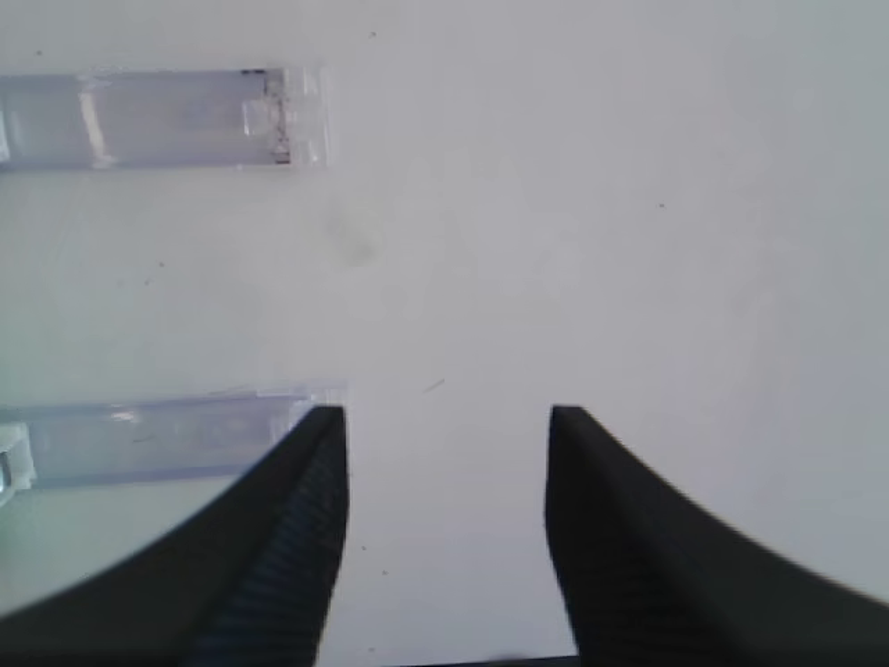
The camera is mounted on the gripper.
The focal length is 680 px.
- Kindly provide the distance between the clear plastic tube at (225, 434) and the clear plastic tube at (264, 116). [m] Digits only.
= 0.129
